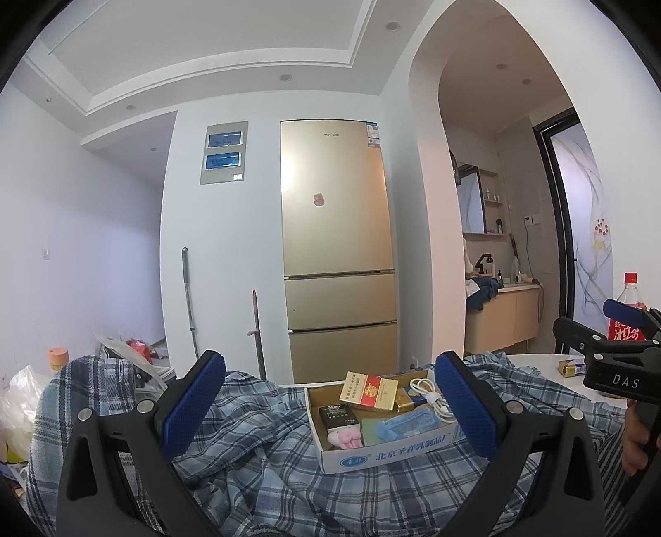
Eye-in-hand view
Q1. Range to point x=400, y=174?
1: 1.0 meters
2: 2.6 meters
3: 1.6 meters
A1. 3: 1.6 meters

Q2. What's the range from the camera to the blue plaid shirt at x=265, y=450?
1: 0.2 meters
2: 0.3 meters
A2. 2: 0.3 meters

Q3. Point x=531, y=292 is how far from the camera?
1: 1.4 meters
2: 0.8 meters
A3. 1: 1.4 meters

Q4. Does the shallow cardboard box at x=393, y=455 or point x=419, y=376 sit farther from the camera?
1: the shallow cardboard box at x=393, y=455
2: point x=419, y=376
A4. 2: point x=419, y=376

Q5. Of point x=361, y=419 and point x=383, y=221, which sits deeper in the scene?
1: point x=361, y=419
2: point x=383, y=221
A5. 2: point x=383, y=221

